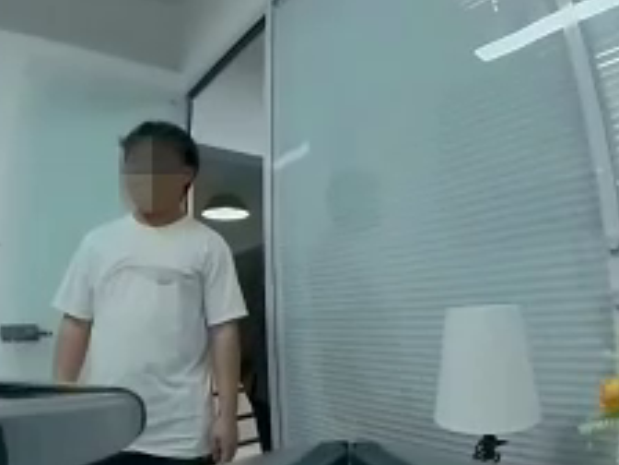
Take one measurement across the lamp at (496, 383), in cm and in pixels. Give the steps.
Actual size ≈ 13.3 cm
Edge pixels: (440, 383), (534, 383)
Size in the image = 534 - 440 = 94 px
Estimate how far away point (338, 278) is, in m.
1.215
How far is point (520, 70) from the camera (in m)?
0.842
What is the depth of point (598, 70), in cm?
71.5
